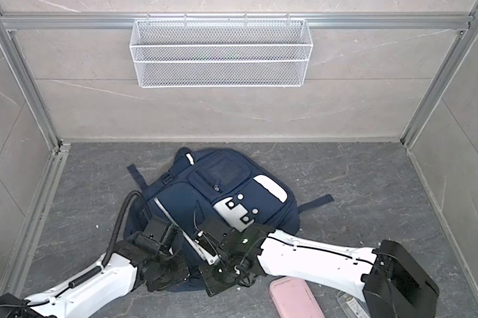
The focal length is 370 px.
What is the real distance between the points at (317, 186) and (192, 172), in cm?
38.1
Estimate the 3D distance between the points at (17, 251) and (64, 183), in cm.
23.1
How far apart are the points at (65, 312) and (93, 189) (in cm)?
67.3
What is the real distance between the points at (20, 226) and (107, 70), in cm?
52.2
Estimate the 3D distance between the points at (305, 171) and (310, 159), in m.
0.059
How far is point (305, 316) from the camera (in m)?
0.845
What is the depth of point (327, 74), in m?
1.075
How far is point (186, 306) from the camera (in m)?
0.886
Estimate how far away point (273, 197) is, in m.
1.003
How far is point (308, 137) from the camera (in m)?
1.273
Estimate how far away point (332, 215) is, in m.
1.055
